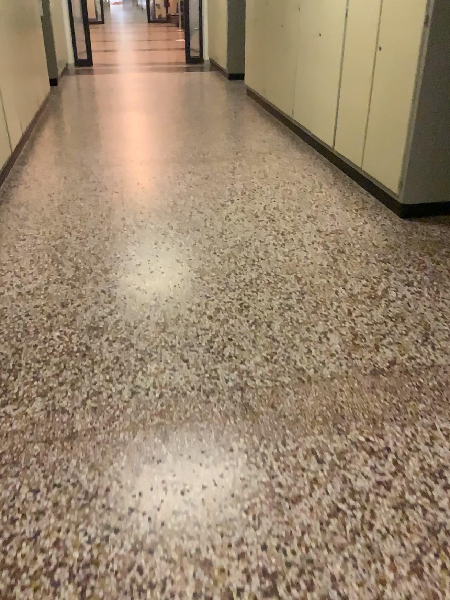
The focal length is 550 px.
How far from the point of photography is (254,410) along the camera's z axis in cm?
197

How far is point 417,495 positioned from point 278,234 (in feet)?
6.47

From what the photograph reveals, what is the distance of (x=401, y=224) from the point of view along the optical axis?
3.47m

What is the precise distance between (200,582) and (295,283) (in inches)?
65.2

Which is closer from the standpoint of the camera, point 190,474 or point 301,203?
point 190,474

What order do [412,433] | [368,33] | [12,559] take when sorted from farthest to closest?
1. [368,33]
2. [412,433]
3. [12,559]

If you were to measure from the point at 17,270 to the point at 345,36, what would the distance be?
2864 mm

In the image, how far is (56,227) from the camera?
345cm

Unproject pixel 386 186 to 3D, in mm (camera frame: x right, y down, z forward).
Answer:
(1061, -751, 3611)

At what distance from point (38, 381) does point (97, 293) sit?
0.69 meters

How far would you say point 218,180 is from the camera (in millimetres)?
4268

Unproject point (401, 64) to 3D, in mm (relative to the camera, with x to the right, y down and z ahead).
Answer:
(1051, -1399, 3253)

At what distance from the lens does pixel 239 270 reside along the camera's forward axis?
2.92 metres

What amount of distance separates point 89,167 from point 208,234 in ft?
5.67

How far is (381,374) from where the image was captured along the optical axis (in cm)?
215

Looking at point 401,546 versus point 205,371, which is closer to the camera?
point 401,546

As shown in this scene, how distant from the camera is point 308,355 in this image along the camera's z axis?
2257mm

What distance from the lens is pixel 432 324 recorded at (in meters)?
2.45

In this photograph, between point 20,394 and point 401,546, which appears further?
point 20,394

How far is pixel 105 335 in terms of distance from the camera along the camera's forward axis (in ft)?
7.80

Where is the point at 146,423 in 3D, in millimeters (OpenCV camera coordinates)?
(-273, 428, 1911)

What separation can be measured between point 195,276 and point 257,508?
1.48 m

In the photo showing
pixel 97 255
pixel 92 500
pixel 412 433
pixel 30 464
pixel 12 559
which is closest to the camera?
pixel 12 559
